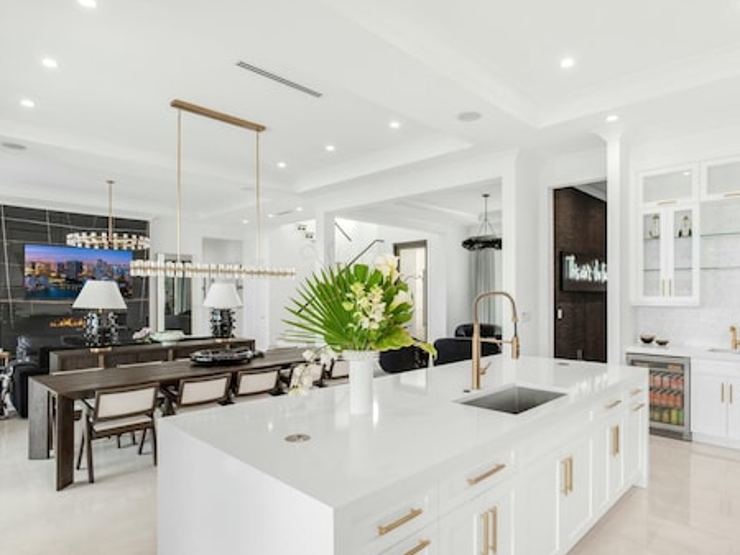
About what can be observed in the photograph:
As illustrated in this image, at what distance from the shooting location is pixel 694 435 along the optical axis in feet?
13.5

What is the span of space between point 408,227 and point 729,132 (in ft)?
19.6

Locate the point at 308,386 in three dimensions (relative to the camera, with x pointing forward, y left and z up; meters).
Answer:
(1.96, 0.24, -0.45)

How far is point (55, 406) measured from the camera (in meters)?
3.89

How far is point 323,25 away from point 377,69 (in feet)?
1.97

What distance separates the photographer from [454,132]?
4.50 meters

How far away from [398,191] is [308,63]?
333cm

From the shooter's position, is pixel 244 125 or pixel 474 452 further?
pixel 244 125

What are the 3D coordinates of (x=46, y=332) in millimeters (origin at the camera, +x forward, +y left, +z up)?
(8519, 5469, -953)

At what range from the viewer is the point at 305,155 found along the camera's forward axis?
238 inches

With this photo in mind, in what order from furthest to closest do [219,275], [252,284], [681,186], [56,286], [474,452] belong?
[252,284] → [56,286] → [219,275] → [681,186] → [474,452]

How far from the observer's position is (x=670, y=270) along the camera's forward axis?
4462 mm

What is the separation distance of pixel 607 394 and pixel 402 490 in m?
1.68

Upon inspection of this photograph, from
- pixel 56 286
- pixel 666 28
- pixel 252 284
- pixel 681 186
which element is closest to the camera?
pixel 666 28

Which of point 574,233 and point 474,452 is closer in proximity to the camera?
point 474,452

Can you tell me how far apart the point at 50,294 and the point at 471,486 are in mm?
9094

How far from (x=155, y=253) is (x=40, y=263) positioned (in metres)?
1.87

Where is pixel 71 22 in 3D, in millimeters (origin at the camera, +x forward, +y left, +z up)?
(3082, 1799, 1546)

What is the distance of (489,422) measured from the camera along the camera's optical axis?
73.3 inches

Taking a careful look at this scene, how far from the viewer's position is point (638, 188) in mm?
4654

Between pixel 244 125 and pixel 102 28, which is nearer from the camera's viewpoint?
pixel 102 28

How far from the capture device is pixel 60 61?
365 centimetres

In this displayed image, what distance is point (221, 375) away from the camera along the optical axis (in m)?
4.19
